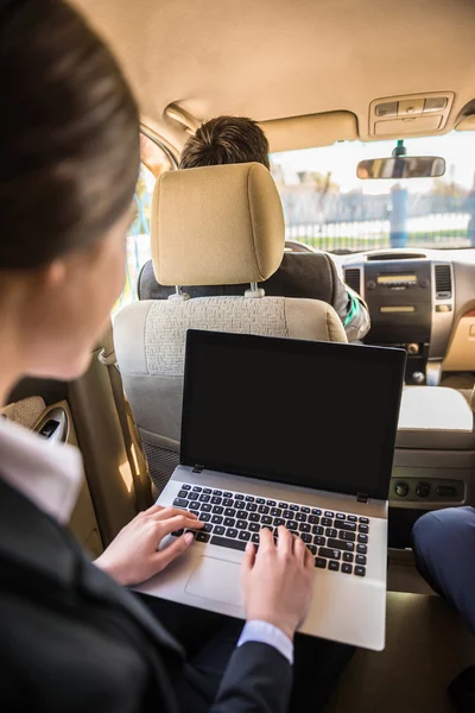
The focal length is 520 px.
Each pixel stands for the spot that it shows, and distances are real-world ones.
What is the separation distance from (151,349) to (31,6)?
1.02 meters

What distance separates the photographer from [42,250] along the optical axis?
459 millimetres

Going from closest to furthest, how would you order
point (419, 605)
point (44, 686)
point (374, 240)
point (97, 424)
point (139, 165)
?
1. point (44, 686)
2. point (139, 165)
3. point (419, 605)
4. point (97, 424)
5. point (374, 240)

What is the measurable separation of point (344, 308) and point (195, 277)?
0.48 meters

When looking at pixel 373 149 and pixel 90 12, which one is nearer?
pixel 90 12

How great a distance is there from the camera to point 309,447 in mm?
1130

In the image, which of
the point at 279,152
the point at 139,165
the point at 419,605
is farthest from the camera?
the point at 279,152

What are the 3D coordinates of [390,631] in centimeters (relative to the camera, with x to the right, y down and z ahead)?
(37, 67, 126)

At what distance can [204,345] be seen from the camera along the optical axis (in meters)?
1.19

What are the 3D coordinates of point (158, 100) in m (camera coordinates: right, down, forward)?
(-0.32, -1.03, 2.09)

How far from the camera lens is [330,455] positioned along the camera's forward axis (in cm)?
112

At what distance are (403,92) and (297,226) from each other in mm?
1244

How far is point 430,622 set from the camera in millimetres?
1284

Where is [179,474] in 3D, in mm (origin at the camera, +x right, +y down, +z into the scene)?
(-135, 276, 1214)

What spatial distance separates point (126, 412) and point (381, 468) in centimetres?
108

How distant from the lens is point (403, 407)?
6.06 ft

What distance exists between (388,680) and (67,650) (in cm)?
103

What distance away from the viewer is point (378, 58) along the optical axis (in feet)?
6.23

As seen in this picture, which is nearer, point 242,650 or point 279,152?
point 242,650

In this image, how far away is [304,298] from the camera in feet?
4.40

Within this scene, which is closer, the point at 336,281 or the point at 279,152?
the point at 336,281

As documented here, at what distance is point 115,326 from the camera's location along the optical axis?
148 cm

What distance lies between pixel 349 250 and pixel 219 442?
2.49 meters
